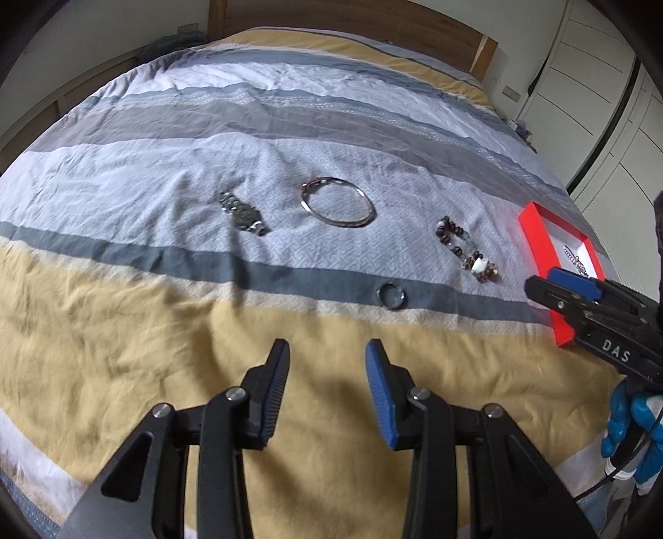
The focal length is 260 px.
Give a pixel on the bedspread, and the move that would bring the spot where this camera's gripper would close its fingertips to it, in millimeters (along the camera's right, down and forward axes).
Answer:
(124, 331), offset (-136, 0, -3)

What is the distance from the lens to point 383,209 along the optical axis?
23.8cm

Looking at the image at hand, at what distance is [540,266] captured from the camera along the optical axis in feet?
0.816

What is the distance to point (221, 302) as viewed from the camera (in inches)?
6.23

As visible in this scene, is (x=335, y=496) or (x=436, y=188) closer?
(x=335, y=496)

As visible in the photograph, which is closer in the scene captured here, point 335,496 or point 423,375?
point 335,496

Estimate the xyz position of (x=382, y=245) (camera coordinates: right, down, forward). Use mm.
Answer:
(45, -28, 209)

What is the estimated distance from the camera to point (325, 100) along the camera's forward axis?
1.292 feet

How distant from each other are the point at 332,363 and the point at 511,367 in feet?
0.525

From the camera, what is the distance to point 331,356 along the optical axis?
0.500 feet

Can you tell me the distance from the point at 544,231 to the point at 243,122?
43.5 cm

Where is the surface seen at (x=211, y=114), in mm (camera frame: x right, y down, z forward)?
(-182, -255, 303)

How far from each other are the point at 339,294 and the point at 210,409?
4.90 inches

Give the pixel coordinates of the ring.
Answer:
(389, 294)

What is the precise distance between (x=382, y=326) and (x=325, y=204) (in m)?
0.121

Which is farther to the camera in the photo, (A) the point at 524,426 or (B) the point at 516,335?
(B) the point at 516,335

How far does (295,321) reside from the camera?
0.162m

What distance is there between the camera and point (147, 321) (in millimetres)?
135

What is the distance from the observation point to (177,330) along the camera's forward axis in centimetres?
13.9
